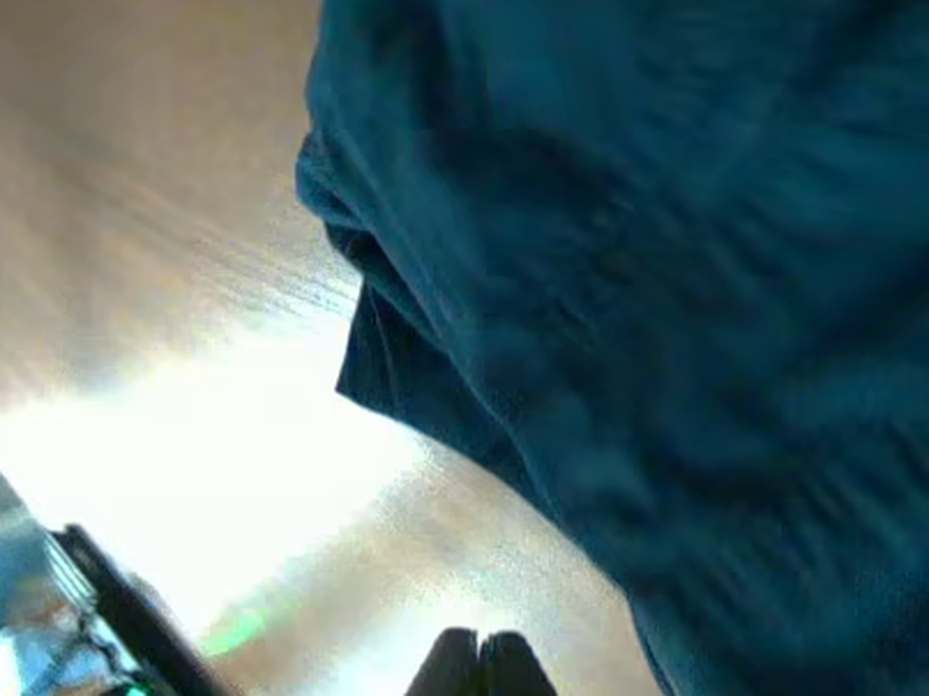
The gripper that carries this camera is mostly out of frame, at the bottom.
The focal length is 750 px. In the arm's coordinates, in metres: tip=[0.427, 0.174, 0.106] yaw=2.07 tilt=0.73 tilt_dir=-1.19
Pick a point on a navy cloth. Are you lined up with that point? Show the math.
Navy cloth: at (780, 233)
Going straight down, the gripper lands at: (802, 423)
Error right in the image ≈ -0.011 m
Error up in the image ≈ 0.042 m
Image right, in the arm's axes = (cos(yaw), sin(yaw)) = (cos(2.07), sin(2.07)) = (-0.479, 0.878)
Image up, in the arm's axes = (-sin(yaw), cos(yaw)) = (-0.878, -0.479)
Move = error right · image right + error up · image up = -0.011 · (-0.479, 0.878) + 0.042 · (-0.878, -0.479) = (-0.032, -0.030) m
Goal = tip + move = (0.427, 0.174) + (-0.032, -0.030) = (0.395, 0.144) m
Length of the move = √((-0.032)² + (-0.030)²) = 0.044 m
Lined up (within 0.02 m)? 0.044 ≥ 0.02, so no
